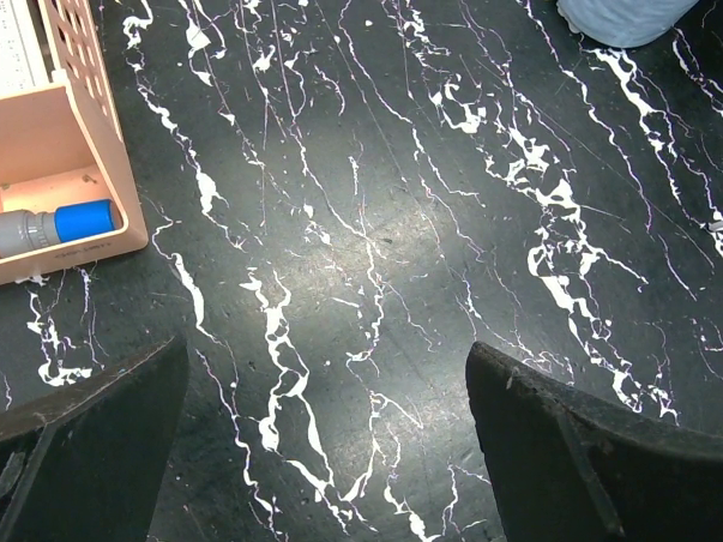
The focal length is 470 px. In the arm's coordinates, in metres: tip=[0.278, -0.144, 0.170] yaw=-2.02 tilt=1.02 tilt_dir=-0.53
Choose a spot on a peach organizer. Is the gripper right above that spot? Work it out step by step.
Peach organizer: pixel (40, 149)
Going straight down, the gripper lands at: (298, 355)
Error right in the image: about -0.151 m
Error up in the image: about 0.116 m
Image right, in the arm's axes = (cos(yaw), sin(yaw)) = (cos(-2.02), sin(-2.02)) = (-0.434, -0.901)
Image up, in the arm's axes = (-sin(yaw), cos(yaw)) = (0.901, -0.434)
Move = error right * image right + error up * image up = -0.151 * (-0.434, -0.901) + 0.116 * (0.901, -0.434) = (0.170, 0.086) m
New position = tip + move = (0.278, -0.144) + (0.170, 0.086) = (0.448, -0.058) m
Length of the move = sqrt(0.170^2 + 0.086^2) = 0.191 m
Lined up (within 0.02 m)? 0.191 >= 0.02, so no
